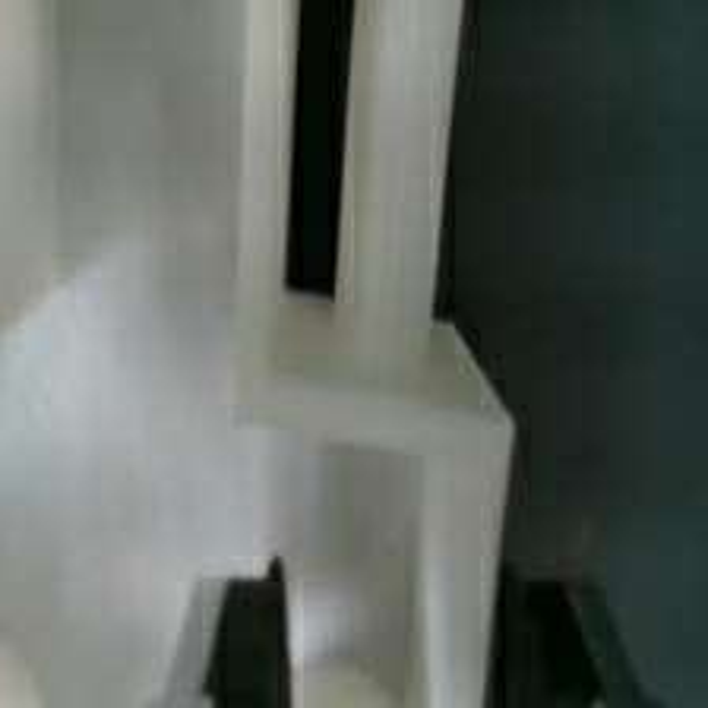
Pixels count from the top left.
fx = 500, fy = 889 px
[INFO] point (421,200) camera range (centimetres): 7.0
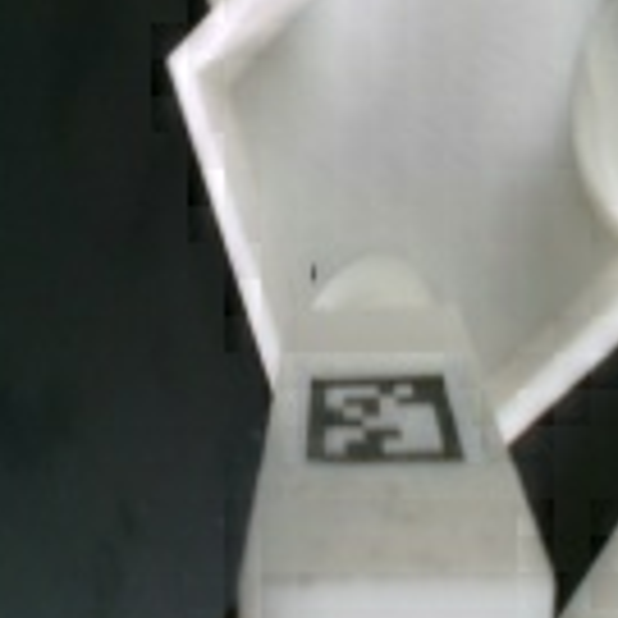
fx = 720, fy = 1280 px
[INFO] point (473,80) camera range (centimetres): 16.2
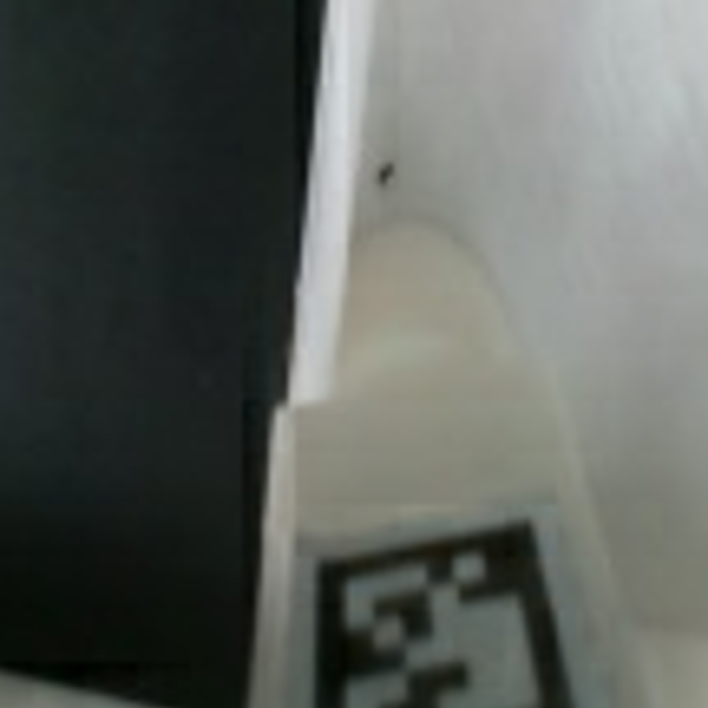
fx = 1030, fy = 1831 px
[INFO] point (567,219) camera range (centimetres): 14.3
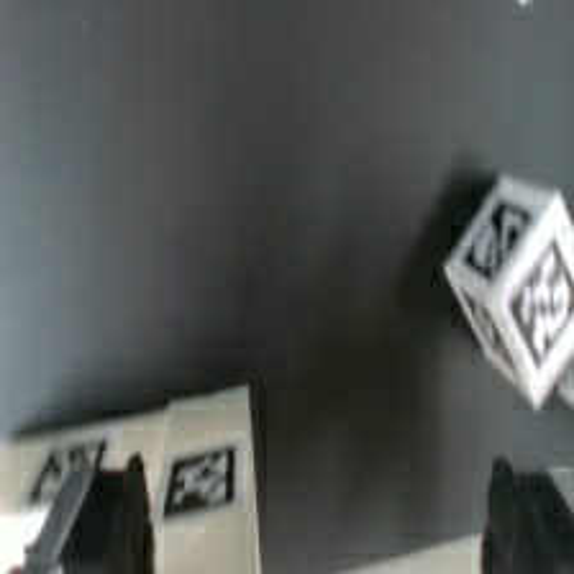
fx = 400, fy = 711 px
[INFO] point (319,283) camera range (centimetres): 15.9
